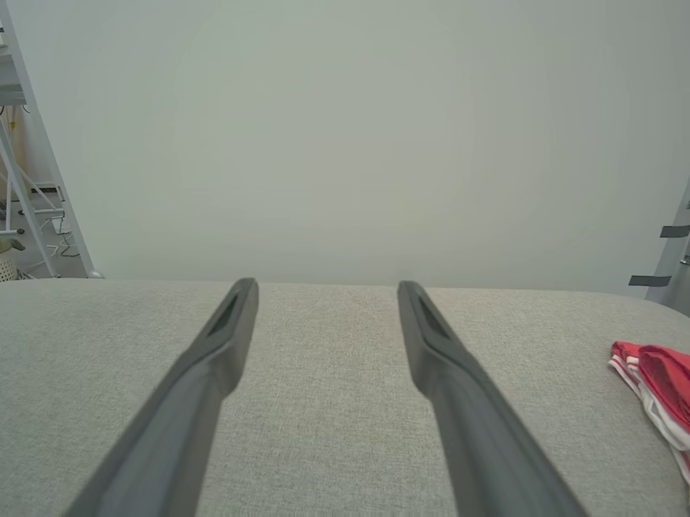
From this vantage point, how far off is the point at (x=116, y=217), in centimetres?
74.1cm
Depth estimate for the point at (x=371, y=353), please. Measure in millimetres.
342mm
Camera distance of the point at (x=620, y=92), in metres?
0.531m
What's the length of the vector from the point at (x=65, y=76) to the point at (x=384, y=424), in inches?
32.3in
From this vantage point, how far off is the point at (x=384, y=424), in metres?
0.270m
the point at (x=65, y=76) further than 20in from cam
yes
